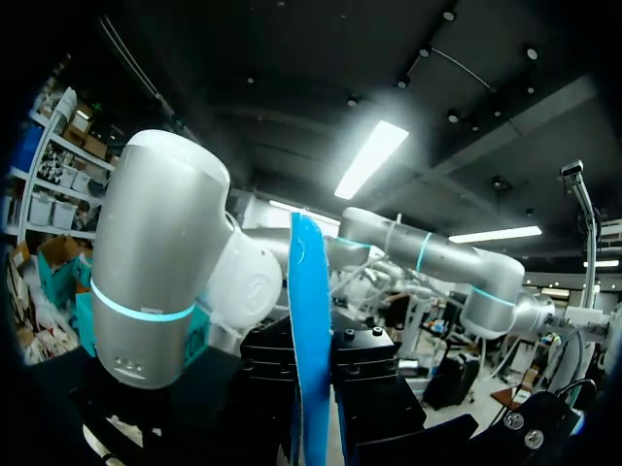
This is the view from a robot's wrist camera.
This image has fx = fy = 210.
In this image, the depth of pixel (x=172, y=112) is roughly 2.17 meters.
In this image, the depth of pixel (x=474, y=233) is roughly 3.09 meters.
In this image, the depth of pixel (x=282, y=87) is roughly 1.96 meters.
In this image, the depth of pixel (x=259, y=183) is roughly 4.52 meters.
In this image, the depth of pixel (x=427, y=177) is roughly 2.59 meters.
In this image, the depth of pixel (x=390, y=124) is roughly 1.44 meters.
